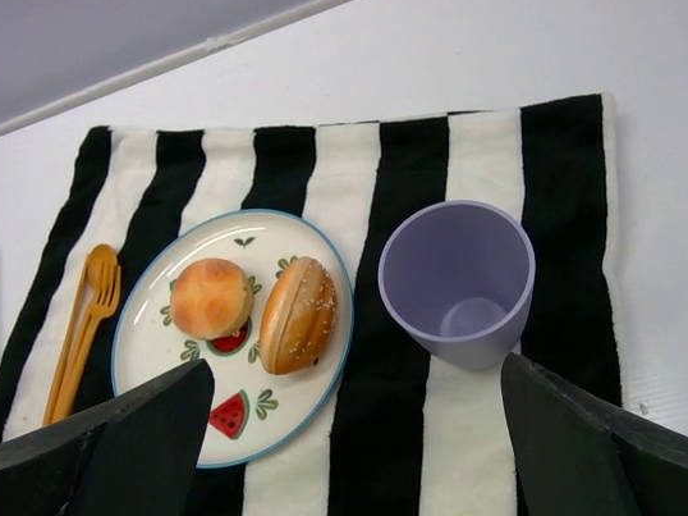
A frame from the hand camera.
**Suppose the purple cup seen at (459, 282) was accidentally set down in the roll seen at (297, 315)'s spot. To return it, should it go right or left in this view?**
right

**If I put my fingers on the left side of the roll seen at (297, 315), from the camera's view, are they between the roll seen at (297, 315) and the purple cup seen at (459, 282)?**
no

**Should the camera swing left or right to bring the bun seen at (211, 297) toward the centre of the view?**
left

**Would the NumPy slice img[:, img.shape[1] // 2:] include the bun seen at (211, 297)?**
no

